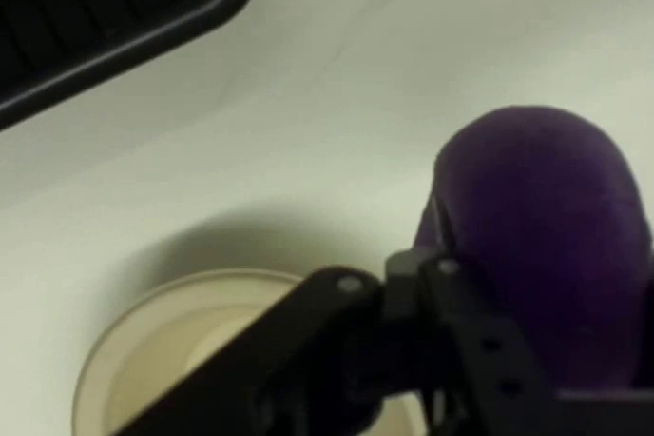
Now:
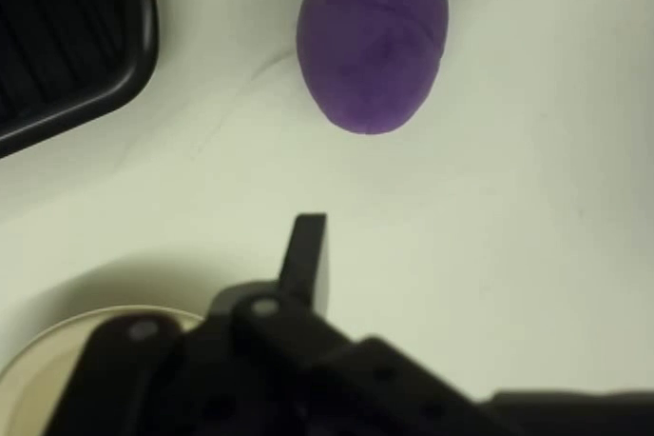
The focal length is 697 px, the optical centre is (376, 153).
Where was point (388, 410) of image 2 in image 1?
on the gripper
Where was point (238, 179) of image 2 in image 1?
[362, 117]
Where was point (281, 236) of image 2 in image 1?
[420, 188]
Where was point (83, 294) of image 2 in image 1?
[185, 254]
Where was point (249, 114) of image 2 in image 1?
[376, 36]
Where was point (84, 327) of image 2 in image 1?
[185, 289]
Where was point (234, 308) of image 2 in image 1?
on the gripper
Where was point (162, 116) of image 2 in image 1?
[272, 40]
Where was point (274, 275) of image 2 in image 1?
[404, 234]
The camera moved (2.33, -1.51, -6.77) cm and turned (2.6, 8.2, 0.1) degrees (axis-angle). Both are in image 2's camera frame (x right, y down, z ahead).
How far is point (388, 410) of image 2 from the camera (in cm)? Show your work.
Same point in image 1: it moves with the camera, so can't triangulate
Depth ≈ 8.5 cm
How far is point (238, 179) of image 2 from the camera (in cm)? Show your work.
Same point in image 1: (362, 117)
Lens distortion: small
Without the rotation = (362, 117) rotated by (-2.6, -8.2, -0.1) degrees = (261, 149)
Shift in y = 149 - 179 = -30 px
Pixels from centre = 149 - 153 = -4 px
Depth = (focal length × move down - pixels from centre × move ahead) / shift = (697 × (-1.51) - (-4) × (-6.77)) / (-30) = (-1052.47 - 27.08) / (-30) = -1079.55 / (-30) = 36.0 cm
